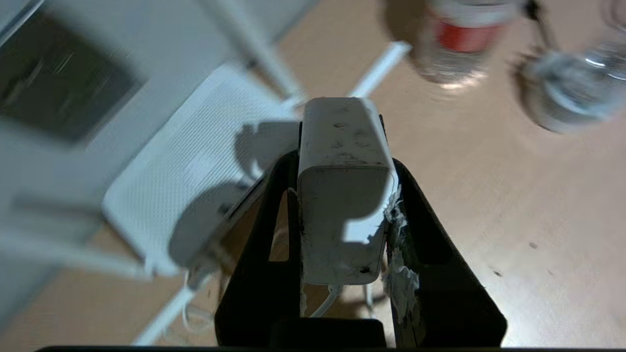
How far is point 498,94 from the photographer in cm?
34.4

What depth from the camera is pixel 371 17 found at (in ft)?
1.313

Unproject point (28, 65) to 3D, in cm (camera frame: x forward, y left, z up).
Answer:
(21.5, 18.6, 7.2)

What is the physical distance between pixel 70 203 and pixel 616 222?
49.8cm

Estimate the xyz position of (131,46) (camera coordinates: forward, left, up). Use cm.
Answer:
(26.3, 14.5, 10.4)

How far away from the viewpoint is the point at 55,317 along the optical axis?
0.373m

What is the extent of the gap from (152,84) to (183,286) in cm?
20.9

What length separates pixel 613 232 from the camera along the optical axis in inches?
11.47

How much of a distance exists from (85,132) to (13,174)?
2.28 inches

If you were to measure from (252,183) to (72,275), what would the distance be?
23.7cm

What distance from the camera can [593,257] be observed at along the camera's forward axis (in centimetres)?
29.0

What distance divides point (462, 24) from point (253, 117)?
21.2 cm

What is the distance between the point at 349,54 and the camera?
39.4cm

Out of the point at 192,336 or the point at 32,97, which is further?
the point at 192,336

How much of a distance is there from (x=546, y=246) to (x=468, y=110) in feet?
0.494

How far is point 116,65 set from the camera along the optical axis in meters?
0.262

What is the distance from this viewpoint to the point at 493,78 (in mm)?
349

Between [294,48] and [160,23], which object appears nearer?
[160,23]

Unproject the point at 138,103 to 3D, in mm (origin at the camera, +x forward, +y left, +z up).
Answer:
(299, 159, 66)

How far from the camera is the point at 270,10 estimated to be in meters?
0.362
